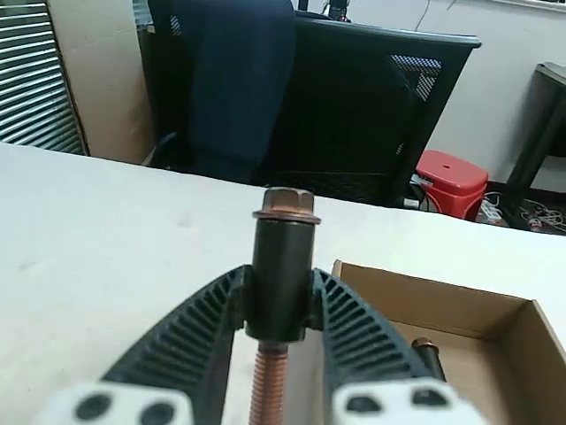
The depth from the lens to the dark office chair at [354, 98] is 57.3 centimeters.
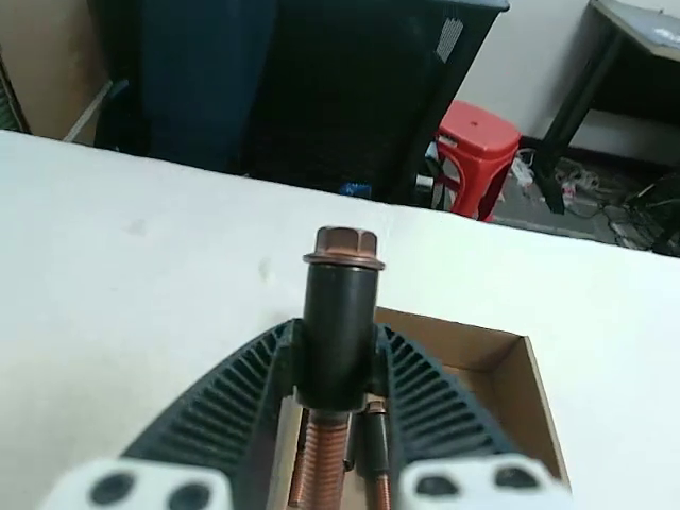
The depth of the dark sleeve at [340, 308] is 12.0 centimeters.
